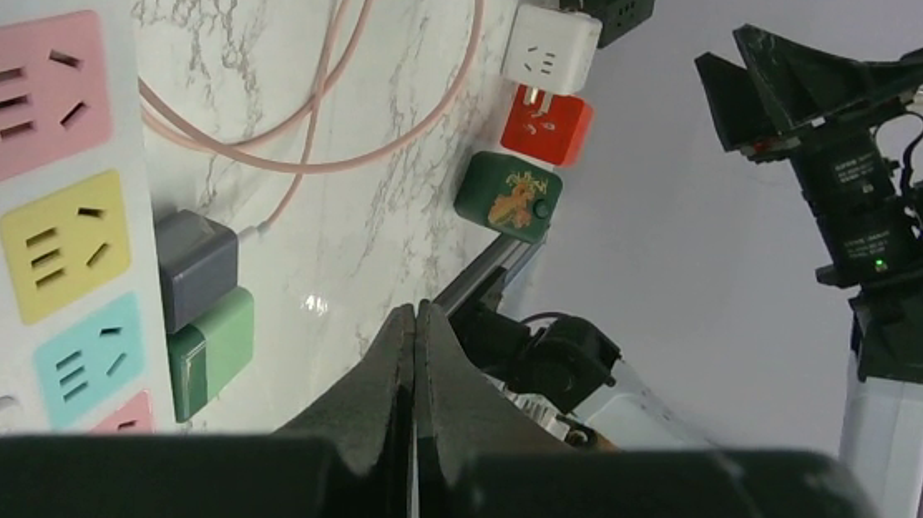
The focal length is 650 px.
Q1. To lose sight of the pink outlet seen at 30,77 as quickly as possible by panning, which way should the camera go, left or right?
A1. right

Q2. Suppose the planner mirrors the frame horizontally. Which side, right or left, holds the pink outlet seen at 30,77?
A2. right

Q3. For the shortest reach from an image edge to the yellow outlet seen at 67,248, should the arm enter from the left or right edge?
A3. left

